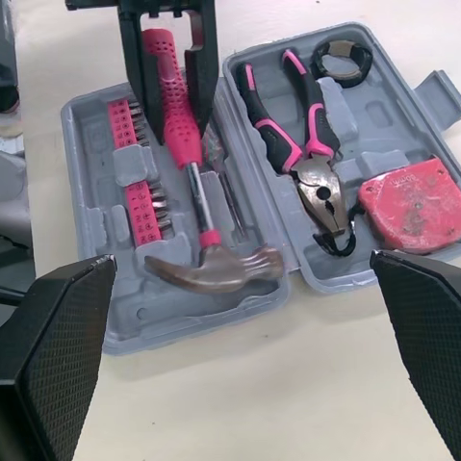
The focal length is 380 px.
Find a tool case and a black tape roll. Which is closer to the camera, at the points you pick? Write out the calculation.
Tool case: at (389, 124), depth ≈ 25.8 cm
Black tape roll: at (339, 48), depth ≈ 29.0 cm
Compare the depths: 25.8 < 29.0
Closer to the camera: tool case
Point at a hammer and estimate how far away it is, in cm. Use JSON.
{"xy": [221, 273], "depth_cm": 19.7}
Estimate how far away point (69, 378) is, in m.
0.070
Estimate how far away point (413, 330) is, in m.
0.082
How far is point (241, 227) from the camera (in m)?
0.235
